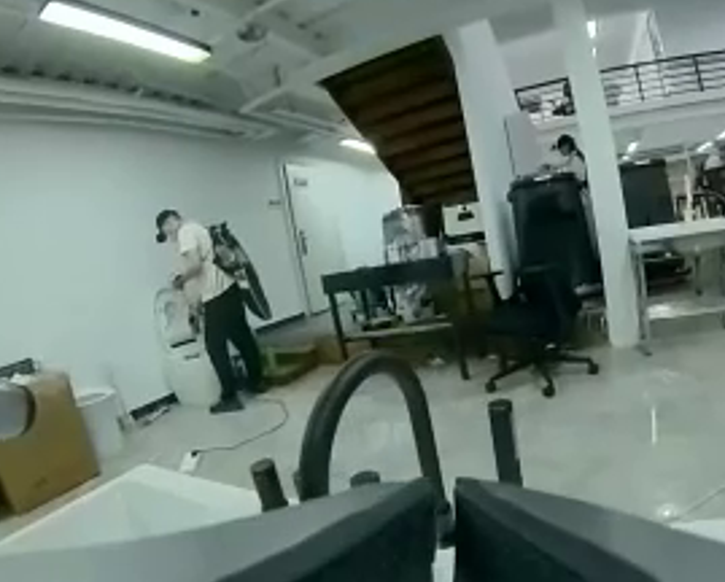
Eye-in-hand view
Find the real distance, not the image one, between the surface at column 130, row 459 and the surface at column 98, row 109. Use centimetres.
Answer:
273 centimeters
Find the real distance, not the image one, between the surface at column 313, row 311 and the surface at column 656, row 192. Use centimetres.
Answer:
431 centimeters
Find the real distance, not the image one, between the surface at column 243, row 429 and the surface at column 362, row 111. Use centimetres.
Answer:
333 centimeters
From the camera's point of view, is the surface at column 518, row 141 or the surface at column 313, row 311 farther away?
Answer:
The surface at column 313, row 311
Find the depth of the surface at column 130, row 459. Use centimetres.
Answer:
256 centimeters
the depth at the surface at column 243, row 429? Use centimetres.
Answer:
276 centimeters
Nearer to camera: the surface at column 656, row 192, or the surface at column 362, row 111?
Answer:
The surface at column 656, row 192
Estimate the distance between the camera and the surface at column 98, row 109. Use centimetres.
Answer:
309 centimeters
